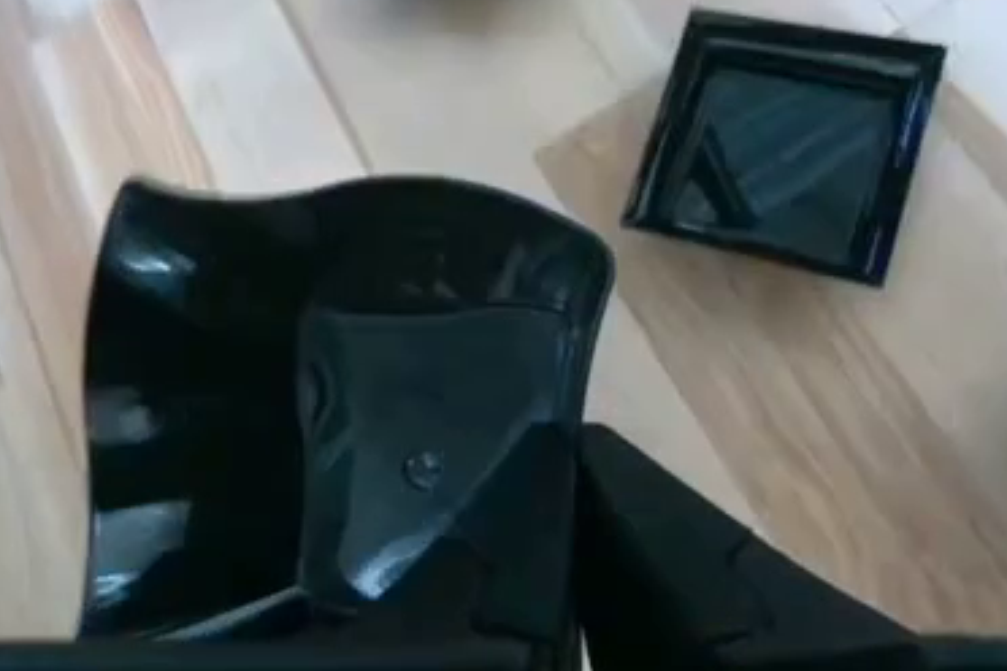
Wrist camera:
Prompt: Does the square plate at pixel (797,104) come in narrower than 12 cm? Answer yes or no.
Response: yes

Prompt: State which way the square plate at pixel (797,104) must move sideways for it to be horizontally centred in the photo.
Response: left

